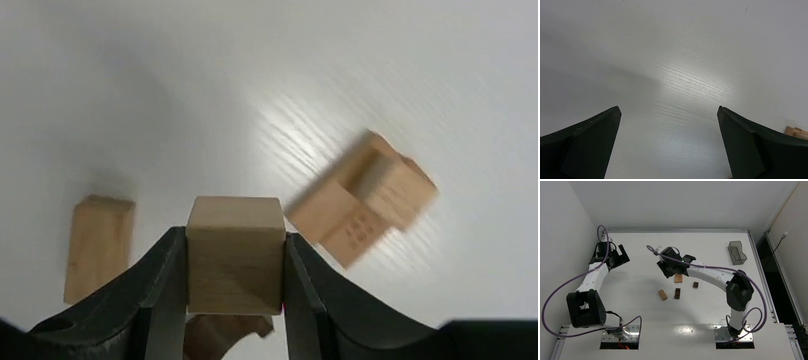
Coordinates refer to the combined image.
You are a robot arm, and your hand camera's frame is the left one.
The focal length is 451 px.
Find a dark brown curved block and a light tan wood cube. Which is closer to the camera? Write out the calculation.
Dark brown curved block: at (217, 345), depth ≈ 27.7 cm
Light tan wood cube: at (233, 253), depth ≈ 13.4 cm
Depths: 13.4 < 27.7
Closer to the camera: light tan wood cube
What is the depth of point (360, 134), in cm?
27.7
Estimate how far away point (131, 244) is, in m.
0.28
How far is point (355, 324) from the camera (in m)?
0.07
